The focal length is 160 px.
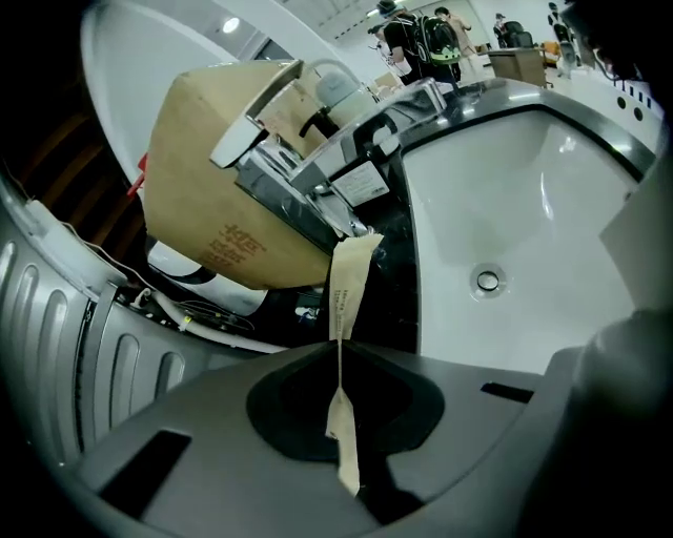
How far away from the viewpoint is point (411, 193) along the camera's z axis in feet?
0.634

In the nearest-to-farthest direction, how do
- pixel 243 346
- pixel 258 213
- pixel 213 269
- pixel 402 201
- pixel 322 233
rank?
pixel 322 233
pixel 402 201
pixel 258 213
pixel 243 346
pixel 213 269

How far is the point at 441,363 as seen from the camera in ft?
0.197

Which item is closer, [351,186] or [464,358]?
[464,358]

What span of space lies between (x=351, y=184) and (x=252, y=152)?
0.438 feet

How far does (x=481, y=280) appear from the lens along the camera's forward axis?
3.82 inches

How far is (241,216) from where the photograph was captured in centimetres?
23.2

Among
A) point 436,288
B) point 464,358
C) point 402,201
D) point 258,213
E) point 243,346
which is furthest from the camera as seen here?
point 243,346

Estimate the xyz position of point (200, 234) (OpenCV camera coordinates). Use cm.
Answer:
(-30.8, -6.8, 29.1)

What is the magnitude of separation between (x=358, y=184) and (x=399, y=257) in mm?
111

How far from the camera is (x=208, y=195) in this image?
7.69 inches

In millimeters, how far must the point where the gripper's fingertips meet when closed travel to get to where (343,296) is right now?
31

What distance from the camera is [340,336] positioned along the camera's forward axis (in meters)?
0.102

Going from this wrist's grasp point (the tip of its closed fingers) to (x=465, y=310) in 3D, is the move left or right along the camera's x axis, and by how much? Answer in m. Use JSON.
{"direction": "right", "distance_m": 0.086}

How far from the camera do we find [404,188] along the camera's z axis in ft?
0.655

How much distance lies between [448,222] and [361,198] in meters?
0.119

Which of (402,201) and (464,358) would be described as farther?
(402,201)

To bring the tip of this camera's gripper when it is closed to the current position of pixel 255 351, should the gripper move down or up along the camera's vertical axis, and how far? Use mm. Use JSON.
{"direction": "down", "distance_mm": 165}

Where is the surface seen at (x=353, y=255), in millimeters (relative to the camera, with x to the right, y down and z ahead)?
(13, -7, 122)

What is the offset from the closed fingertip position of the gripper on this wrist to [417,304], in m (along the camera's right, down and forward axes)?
(0.060, -0.020, 0.013)

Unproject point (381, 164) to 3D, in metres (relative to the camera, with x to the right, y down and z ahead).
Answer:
(0.056, -0.128, 0.179)

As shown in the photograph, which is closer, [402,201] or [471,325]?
[471,325]

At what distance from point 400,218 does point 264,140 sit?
161 mm

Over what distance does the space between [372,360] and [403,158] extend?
1.055 ft

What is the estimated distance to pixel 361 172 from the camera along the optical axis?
17.9cm

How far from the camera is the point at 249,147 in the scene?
0.092 metres

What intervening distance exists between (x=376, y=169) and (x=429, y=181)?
80 mm
